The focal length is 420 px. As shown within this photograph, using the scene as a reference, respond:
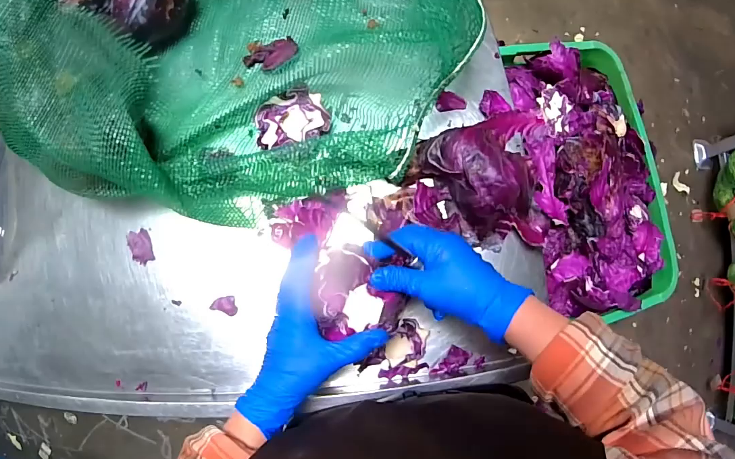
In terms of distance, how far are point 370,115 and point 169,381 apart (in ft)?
1.428

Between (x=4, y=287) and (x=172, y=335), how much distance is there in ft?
1.116

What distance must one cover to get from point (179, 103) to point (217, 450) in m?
0.429

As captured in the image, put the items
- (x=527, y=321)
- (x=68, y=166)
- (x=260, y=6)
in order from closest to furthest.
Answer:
(x=527, y=321) < (x=68, y=166) < (x=260, y=6)

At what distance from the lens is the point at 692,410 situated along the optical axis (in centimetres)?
23.0

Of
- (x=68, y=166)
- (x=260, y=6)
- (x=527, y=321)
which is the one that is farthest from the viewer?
(x=260, y=6)

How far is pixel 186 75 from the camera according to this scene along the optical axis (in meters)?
0.505

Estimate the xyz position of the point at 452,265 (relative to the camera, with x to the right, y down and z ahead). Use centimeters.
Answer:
(7.3, 3.1, 34.9)

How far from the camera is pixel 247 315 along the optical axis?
1.615 feet

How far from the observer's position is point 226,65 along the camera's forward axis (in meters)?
0.509

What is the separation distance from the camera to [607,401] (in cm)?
27.7

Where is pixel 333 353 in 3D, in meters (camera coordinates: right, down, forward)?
(-0.029, 0.109, 0.355)

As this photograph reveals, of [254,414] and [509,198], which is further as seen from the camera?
[509,198]

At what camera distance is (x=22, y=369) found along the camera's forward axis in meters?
0.442

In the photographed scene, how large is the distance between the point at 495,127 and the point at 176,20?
1.494 ft

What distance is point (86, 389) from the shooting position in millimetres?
456

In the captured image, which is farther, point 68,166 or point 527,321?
point 68,166

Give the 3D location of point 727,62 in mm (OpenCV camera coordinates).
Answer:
(1765, -805, 1328)

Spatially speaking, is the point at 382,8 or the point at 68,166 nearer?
the point at 68,166

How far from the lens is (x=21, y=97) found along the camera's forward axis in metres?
0.336

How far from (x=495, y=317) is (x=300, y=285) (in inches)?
7.07

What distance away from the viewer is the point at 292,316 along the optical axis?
37.6cm

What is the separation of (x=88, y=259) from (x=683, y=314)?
1688 millimetres
